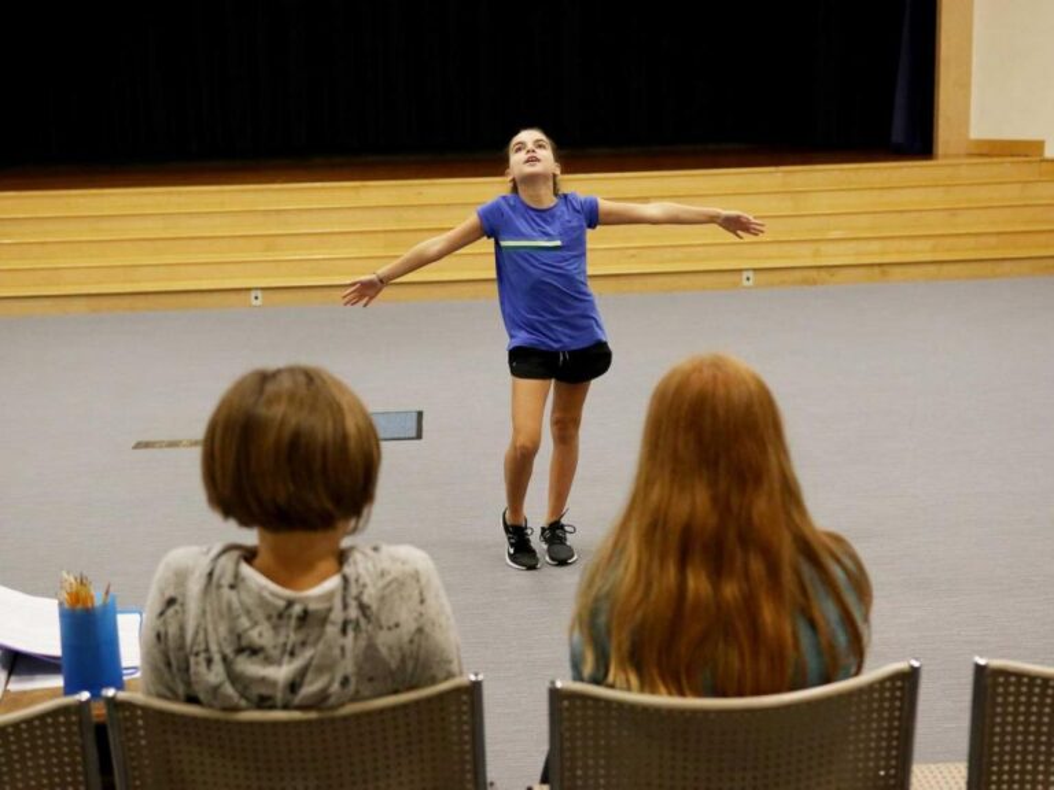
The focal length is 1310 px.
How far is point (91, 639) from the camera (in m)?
1.891
